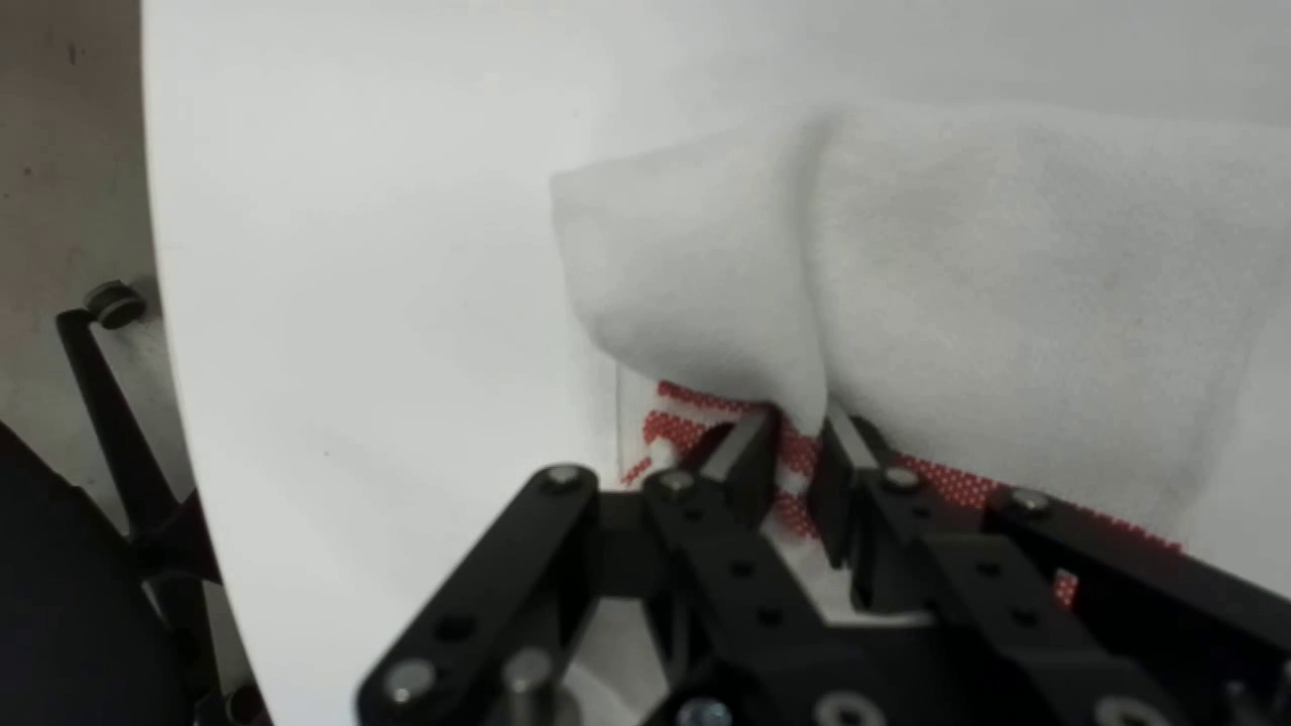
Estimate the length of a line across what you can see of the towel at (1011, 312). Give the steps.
Real span ≈ 13.7 cm
Endpoints: (565, 272), (1254, 334)
Span in the image = √((1254 - 565)² + (334 - 272)²) = 692 px
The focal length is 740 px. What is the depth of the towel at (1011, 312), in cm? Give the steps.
Depth = focal length × real span / span in the image = 740 × 13.7 / 692 = 14.7 cm
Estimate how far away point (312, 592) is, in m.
0.23
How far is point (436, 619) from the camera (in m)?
0.09
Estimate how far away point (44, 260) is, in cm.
112.1
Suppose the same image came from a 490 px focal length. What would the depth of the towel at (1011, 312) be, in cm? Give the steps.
Depth = focal length × real span / span in the image = 490 × 13.7 / 692 = 9.7 cm
